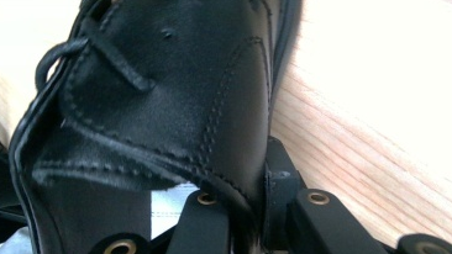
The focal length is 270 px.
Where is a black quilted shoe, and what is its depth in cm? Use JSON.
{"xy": [145, 121], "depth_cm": 7.0}
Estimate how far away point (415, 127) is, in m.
0.120
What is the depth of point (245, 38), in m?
0.093
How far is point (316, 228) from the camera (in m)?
0.061
